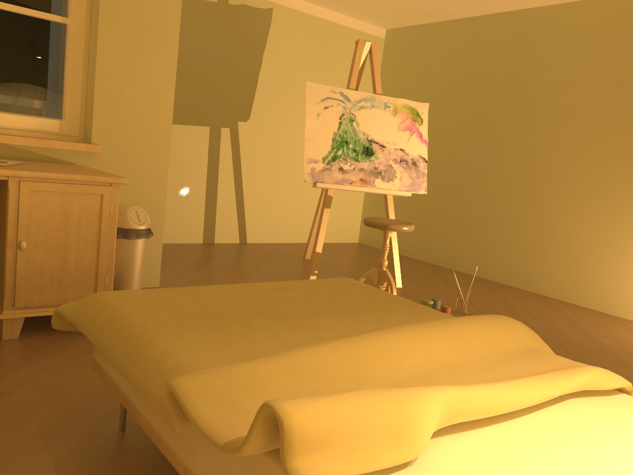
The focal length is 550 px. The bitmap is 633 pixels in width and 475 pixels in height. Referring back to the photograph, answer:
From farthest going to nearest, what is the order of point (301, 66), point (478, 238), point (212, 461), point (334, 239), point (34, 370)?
point (334, 239)
point (301, 66)
point (478, 238)
point (34, 370)
point (212, 461)

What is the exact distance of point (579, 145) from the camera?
4391 mm

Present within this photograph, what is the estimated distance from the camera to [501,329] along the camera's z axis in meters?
1.66

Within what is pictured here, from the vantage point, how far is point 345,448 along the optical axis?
0.91m

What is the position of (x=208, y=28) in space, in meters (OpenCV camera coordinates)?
(-0.94, -1.82, 4.79)

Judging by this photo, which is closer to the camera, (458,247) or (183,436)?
(183,436)

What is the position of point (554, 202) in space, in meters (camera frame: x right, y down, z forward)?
(1.97, -0.29, 4.55)

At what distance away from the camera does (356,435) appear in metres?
0.91

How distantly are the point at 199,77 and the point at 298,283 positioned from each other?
3285mm

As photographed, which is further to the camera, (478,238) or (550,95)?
(478,238)

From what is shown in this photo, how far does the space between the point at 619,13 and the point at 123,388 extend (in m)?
4.41

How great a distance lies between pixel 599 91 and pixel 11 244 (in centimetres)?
417

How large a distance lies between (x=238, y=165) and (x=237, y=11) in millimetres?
1378

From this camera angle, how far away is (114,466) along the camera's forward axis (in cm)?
153

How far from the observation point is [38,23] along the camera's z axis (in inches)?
114

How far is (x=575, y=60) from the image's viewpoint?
4.42m

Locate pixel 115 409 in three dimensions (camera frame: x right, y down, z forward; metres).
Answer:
(-0.68, 0.58, 1.84)

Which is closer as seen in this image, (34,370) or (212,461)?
(212,461)

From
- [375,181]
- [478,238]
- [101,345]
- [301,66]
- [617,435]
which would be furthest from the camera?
[301,66]

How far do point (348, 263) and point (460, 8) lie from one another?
2533 mm

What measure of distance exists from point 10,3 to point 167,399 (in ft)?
8.69

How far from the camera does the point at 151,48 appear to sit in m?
3.14

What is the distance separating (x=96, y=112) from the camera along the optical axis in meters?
3.02
